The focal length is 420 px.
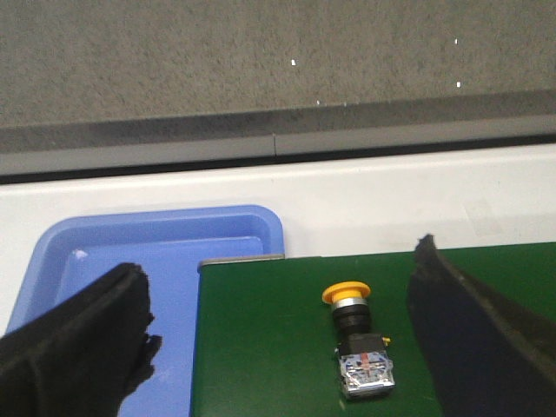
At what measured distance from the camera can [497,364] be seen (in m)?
0.07

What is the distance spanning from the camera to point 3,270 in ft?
1.53

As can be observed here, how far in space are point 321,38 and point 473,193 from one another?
27.0 cm

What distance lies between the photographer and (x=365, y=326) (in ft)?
1.08

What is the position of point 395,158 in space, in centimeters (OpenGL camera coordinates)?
(14.9, 3.9, -54.2)

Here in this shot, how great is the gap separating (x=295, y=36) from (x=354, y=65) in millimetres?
98

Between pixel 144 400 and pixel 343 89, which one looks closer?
pixel 144 400

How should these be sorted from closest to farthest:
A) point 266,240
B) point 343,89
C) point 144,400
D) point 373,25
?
point 144,400 → point 266,240 → point 343,89 → point 373,25

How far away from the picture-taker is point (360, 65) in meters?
0.51

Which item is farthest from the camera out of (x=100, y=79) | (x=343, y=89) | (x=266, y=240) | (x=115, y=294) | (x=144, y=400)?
(x=100, y=79)

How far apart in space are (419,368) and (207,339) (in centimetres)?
16.4

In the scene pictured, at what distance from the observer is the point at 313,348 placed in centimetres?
33.4

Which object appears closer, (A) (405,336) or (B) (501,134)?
(A) (405,336)

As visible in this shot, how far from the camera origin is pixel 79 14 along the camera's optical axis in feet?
2.03

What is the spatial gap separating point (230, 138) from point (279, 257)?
0.599 feet

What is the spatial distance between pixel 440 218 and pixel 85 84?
1.456ft

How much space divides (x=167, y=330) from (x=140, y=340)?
33.9 cm

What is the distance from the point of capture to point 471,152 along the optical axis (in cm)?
54.0

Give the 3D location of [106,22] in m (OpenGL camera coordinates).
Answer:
(-0.242, 0.235, -0.603)

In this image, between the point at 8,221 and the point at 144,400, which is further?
the point at 8,221

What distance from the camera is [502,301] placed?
0.08 m

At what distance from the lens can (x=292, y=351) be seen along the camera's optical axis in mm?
334

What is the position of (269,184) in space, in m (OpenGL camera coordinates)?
(-0.011, 0.006, -0.525)
